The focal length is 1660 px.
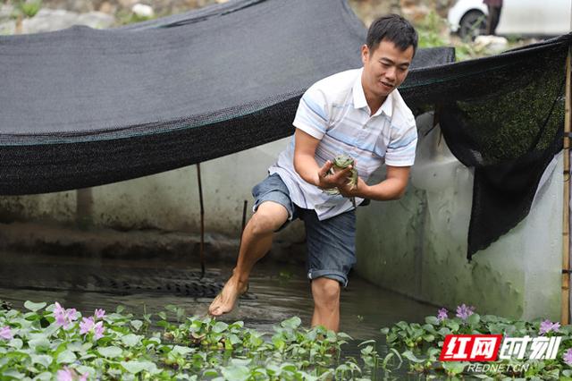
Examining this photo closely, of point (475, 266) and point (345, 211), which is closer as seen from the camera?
point (345, 211)

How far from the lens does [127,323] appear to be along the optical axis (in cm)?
756

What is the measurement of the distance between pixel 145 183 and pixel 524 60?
4.99 m

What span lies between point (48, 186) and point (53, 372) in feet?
10.6

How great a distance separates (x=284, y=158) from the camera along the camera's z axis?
742 cm

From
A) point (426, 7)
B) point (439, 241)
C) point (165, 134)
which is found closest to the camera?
point (165, 134)

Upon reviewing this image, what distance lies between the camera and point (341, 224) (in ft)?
24.0

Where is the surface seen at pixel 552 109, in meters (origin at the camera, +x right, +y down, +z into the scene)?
(1.22, -0.37, 7.57)

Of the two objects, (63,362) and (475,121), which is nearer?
(63,362)

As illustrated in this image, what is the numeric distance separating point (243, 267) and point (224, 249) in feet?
16.4

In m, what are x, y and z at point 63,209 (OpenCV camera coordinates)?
(-1.63, 0.14, 12.11)

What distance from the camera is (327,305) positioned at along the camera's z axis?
23.4 ft

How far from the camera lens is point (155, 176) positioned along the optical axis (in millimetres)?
12132

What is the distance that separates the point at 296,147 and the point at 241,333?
2.66 ft

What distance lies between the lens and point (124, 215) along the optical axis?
479 inches

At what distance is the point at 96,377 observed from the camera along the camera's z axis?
17.0ft

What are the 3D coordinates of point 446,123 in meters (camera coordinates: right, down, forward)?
(0.87, -0.36, 9.02)

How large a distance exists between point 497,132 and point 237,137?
4.25ft

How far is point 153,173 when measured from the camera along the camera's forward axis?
8604 millimetres

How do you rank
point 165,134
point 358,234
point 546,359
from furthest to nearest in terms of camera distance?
point 358,234 → point 165,134 → point 546,359

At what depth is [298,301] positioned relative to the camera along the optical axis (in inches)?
390

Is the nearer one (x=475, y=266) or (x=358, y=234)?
(x=475, y=266)

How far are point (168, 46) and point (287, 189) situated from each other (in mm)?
2749
